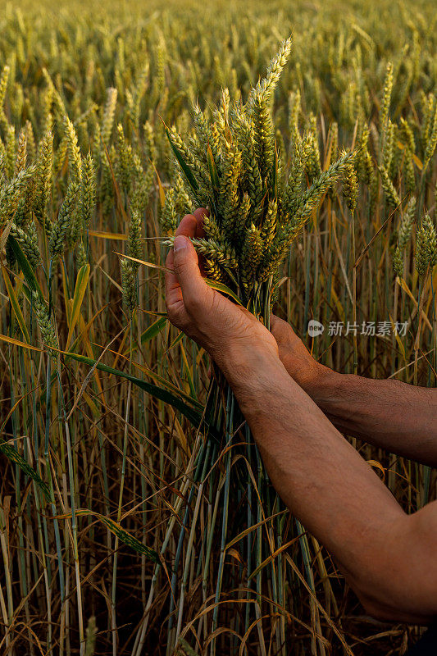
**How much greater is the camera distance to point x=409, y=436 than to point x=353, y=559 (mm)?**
206 mm

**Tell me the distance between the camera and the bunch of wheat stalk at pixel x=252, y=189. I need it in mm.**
953 mm

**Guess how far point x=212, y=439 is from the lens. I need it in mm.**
1038 mm

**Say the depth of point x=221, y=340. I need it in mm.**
979 mm

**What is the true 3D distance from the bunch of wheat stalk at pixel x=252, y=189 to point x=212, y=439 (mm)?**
260 mm

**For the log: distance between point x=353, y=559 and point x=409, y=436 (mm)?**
239 mm

